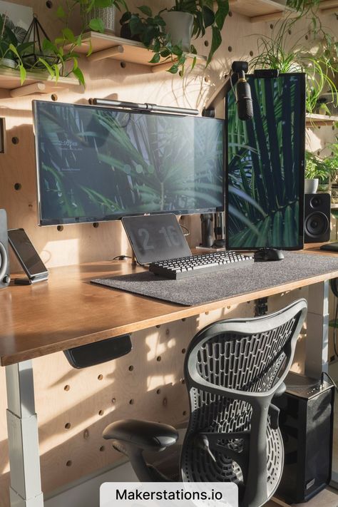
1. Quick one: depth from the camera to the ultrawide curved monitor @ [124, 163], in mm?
It's 2777 mm away.
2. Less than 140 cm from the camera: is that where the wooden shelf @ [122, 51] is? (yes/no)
no
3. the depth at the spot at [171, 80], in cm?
Depth: 310.4 cm.
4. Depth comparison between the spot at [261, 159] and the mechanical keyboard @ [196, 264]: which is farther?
That would be the spot at [261, 159].
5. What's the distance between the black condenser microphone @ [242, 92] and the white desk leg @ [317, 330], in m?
approx 0.927 m
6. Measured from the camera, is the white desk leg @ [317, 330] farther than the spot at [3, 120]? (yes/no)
yes
